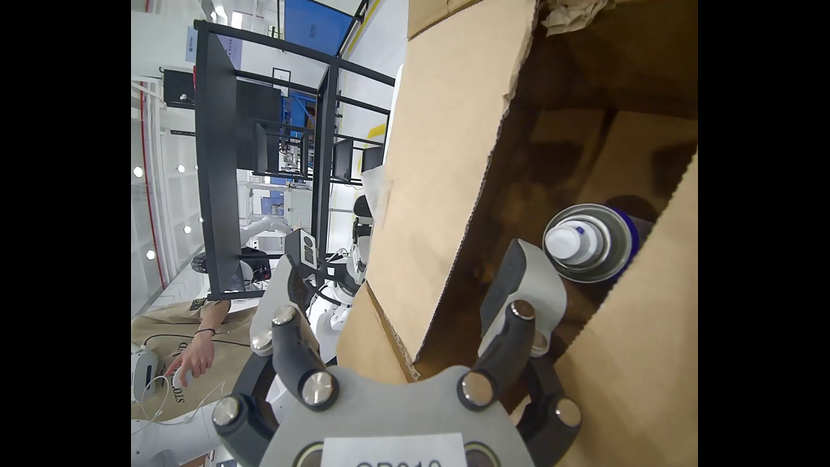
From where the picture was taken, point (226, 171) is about 733 mm away.
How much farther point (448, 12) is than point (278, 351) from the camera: 48 mm.
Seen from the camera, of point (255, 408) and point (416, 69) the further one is point (416, 69).
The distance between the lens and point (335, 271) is 374 mm.
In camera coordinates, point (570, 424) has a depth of 62 mm.
